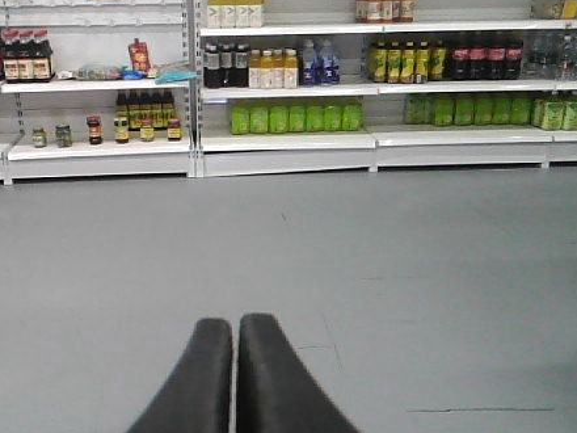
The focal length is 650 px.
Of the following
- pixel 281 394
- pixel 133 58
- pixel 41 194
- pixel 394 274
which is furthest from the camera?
pixel 133 58

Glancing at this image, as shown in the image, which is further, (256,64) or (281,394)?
(256,64)

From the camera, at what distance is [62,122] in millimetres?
3440

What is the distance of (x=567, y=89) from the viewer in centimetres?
355.1

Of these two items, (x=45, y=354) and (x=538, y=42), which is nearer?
(x=45, y=354)

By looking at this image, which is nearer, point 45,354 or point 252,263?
point 45,354

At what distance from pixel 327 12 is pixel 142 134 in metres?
1.180

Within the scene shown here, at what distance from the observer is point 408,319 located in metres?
2.008

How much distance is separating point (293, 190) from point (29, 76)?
1.396m

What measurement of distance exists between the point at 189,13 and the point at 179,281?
67.53 inches

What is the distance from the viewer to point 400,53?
3332 millimetres

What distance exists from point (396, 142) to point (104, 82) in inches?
59.21

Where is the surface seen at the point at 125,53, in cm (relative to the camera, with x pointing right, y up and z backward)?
(-87.7, 88.0, -340.8)

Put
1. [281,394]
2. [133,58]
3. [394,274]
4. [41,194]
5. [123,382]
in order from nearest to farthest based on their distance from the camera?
[281,394] → [123,382] → [394,274] → [41,194] → [133,58]

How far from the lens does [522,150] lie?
137.22 inches

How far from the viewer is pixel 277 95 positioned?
10.609ft

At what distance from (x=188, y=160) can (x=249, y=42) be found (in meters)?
0.720

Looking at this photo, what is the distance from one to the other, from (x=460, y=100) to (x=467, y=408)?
7.487 ft

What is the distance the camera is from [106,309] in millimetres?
2007

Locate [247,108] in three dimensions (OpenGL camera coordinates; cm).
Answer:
(-21.6, 56.8, -337.2)

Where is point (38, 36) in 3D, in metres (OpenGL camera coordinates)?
(-1.248, 0.903, -3.141)

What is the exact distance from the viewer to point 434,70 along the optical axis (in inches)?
135.51

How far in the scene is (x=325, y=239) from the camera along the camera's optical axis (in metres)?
2.560
